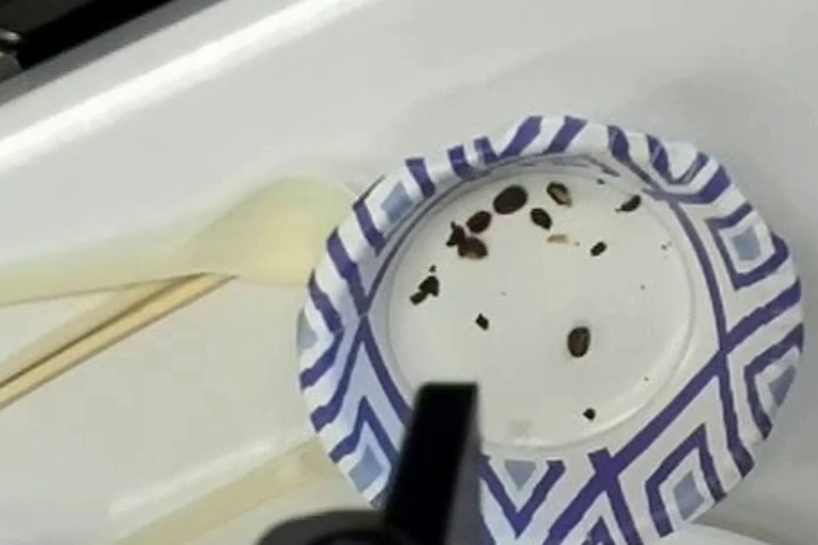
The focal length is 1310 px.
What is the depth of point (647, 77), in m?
0.389
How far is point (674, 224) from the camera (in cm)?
40.7
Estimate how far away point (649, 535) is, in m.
0.417
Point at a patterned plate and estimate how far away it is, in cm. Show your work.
Position in the image: (559, 265)
Edges: (336, 230), (764, 435)
Span in pixels = √((764 - 336)² + (435 - 230)²) = 475 px
Real span ≈ 14.5 cm
Depth = focal length × real span / span in pixels = 1310 × 14.5 / 475 = 40.0 cm
